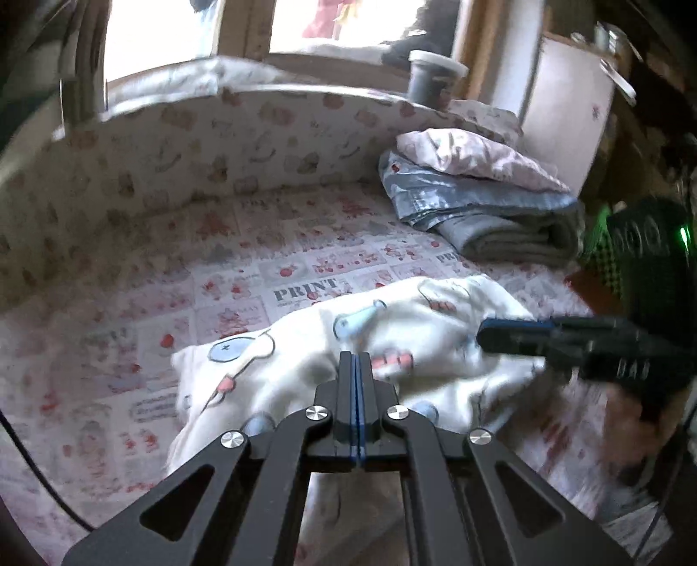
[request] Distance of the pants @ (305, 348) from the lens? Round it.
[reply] 12 centimetres
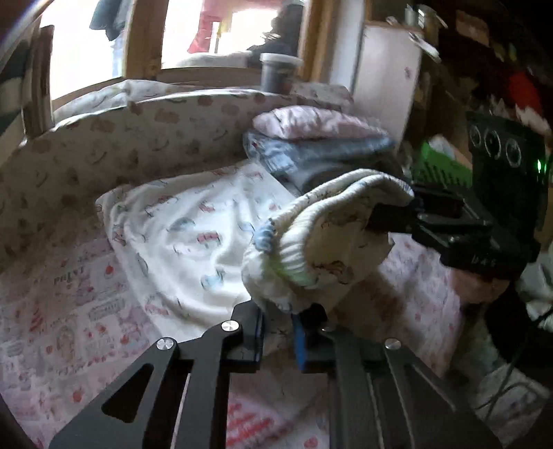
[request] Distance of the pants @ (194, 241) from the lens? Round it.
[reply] 21 centimetres
